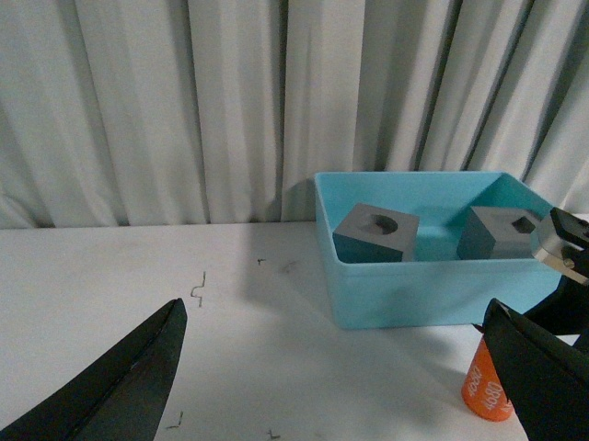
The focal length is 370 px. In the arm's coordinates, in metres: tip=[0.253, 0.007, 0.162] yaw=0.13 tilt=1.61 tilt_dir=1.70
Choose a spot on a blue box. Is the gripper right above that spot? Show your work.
Blue box: at (405, 292)
Going straight down, the gripper lands: below the image
Error right in the image ≈ 0.119 m
Error up in the image ≈ 0.237 m
Image right, in the arm's axes = (cos(yaw), sin(yaw)) = (cos(0.13), sin(0.13)) = (0.992, 0.130)
Image up, in the arm's axes = (-sin(yaw), cos(yaw)) = (-0.130, 0.992)
Move = error right · image right + error up · image up = 0.119 · (0.992, 0.130) + 0.237 · (-0.130, 0.992) = (0.087, 0.251) m
Target = tip + move = (0.253, 0.007) + (0.087, 0.251) = (0.340, 0.258) m
Length of the move = √(0.087² + 0.251²) = 0.266 m
Lined up (within 0.02 m)? 0.266 ≥ 0.02, so no
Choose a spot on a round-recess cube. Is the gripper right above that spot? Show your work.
Round-recess cube: at (376, 234)
Going straight down, the gripper lands: below the image
Error right in the image ≈ 0.100 m
Error up in the image ≈ 0.317 m
Image right, in the arm's axes = (cos(yaw), sin(yaw)) = (cos(0.13), sin(0.13)) = (0.992, 0.130)
Image up, in the arm's axes = (-sin(yaw), cos(yaw)) = (-0.130, 0.992)
Move = error right · image right + error up · image up = 0.100 · (0.992, 0.130) + 0.317 · (-0.130, 0.992) = (0.058, 0.327) m
Target = tip + move = (0.253, 0.007) + (0.058, 0.327) = (0.311, 0.334) m
Length of the move = √(0.058² + 0.327²) = 0.332 m
Lined up (within 0.02 m)? 0.332 ≥ 0.02, so no
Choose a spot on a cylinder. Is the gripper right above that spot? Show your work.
Cylinder: at (483, 394)
Going straight down, the gripper lands: below the image
Error right in the image ≈ 0.168 m
Error up in the image ≈ 0.137 m
Image right, in the arm's axes = (cos(yaw), sin(yaw)) = (cos(0.13), sin(0.13)) = (0.992, 0.130)
Image up, in the arm's axes = (-sin(yaw), cos(yaw)) = (-0.130, 0.992)
Move = error right · image right + error up · image up = 0.168 · (0.992, 0.130) + 0.137 · (-0.130, 0.992) = (0.149, 0.158) m
Target = tip + move = (0.253, 0.007) + (0.149, 0.158) = (0.402, 0.165) m
Length of the move = √(0.149² + 0.158²) = 0.217 m
Lined up (within 0.02 m)? 0.217 ≥ 0.02, so no
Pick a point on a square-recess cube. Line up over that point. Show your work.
Square-recess cube: at (497, 232)
Going straight down, the gripper lands: below the image
Error right in the image ≈ 0.254 m
Error up in the image ≈ 0.324 m
Image right, in the arm's axes = (cos(yaw), sin(yaw)) = (cos(0.13), sin(0.13)) = (0.992, 0.130)
Image up, in the arm's axes = (-sin(yaw), cos(yaw)) = (-0.130, 0.992)
Move = error right · image right + error up · image up = 0.254 · (0.992, 0.130) + 0.324 · (-0.130, 0.992) = (0.210, 0.354) m
Target = tip + move = (0.253, 0.007) + (0.210, 0.354) = (0.463, 0.361) m
Length of the move = √(0.210² + 0.354²) = 0.412 m
Lined up to begin with (within 0.02 m)? 0.412 ≥ 0.02, so no
